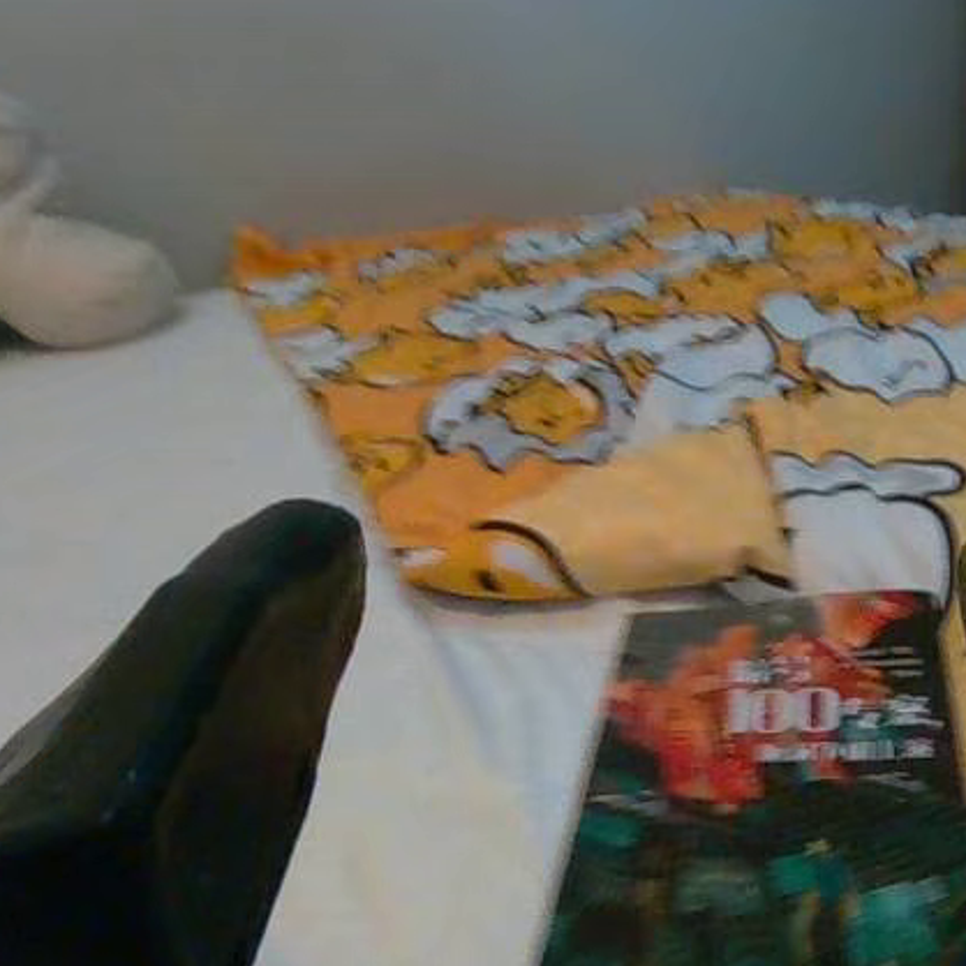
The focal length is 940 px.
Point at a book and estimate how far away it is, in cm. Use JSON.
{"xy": [773, 865], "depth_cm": 33.0}
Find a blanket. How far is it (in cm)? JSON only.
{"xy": [675, 354], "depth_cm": 80.0}
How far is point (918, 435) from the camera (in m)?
0.548
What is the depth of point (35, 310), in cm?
101.9
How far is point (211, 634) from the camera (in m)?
0.072
